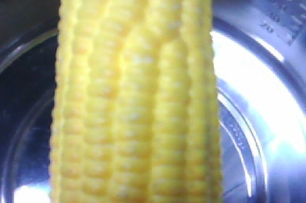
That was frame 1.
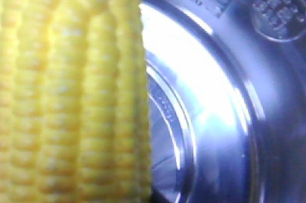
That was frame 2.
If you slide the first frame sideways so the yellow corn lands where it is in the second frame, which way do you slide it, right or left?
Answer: left
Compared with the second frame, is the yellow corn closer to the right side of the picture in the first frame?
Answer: yes
